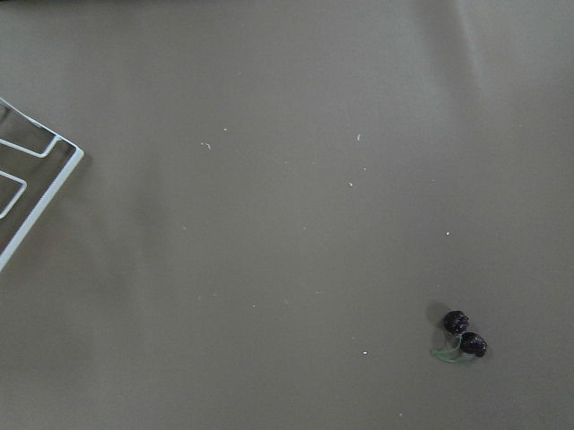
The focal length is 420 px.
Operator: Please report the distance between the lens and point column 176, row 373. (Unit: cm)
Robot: That's 40.6 cm.
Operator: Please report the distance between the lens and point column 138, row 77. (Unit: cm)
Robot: That's 45.1 cm.
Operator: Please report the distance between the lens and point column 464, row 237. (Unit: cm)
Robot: That's 45.1 cm.
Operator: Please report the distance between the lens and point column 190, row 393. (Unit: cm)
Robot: That's 40.4 cm.
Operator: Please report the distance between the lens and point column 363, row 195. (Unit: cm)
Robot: That's 45.0 cm.
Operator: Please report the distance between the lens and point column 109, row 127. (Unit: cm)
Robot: That's 44.0 cm.
